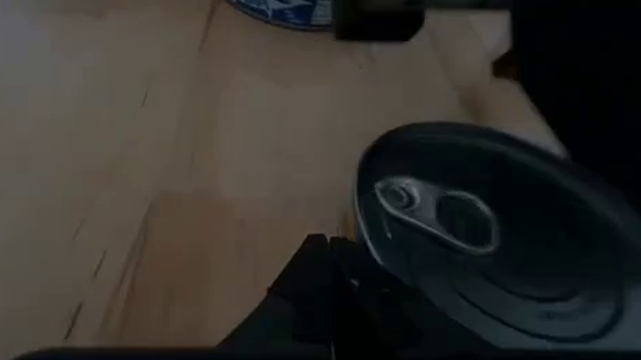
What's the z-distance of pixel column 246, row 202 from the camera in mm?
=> 142 mm
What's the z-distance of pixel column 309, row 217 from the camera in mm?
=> 144 mm
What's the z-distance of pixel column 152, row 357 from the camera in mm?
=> 34 mm
